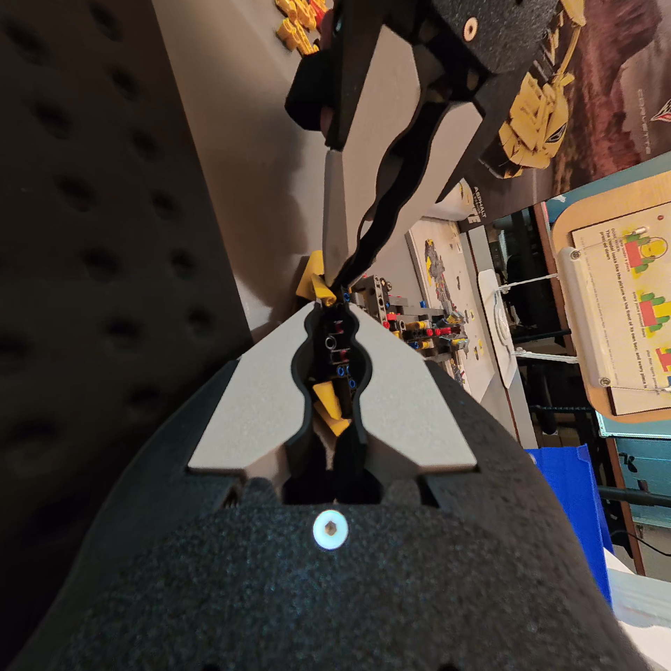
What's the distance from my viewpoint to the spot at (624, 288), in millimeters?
404
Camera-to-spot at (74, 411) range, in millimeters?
75
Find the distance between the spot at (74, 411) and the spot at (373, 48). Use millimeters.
150
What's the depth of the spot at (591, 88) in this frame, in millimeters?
339
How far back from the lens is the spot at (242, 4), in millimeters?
179
